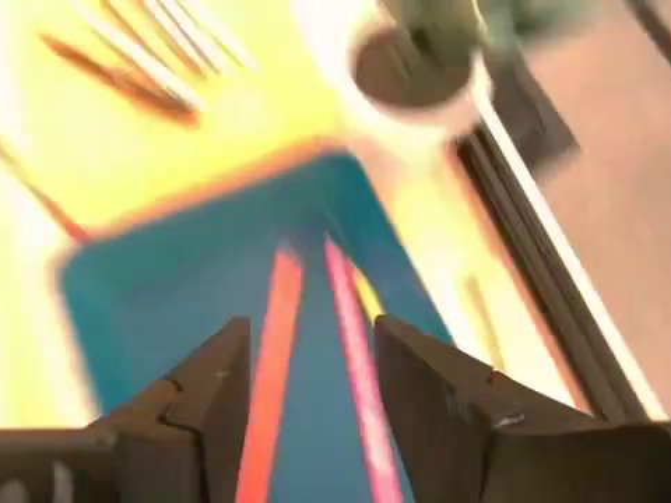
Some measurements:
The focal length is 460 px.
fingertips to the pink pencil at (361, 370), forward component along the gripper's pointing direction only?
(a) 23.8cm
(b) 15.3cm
(b)
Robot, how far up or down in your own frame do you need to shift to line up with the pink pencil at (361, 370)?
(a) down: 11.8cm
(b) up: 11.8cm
(a)
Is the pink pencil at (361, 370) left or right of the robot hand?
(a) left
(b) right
(b)
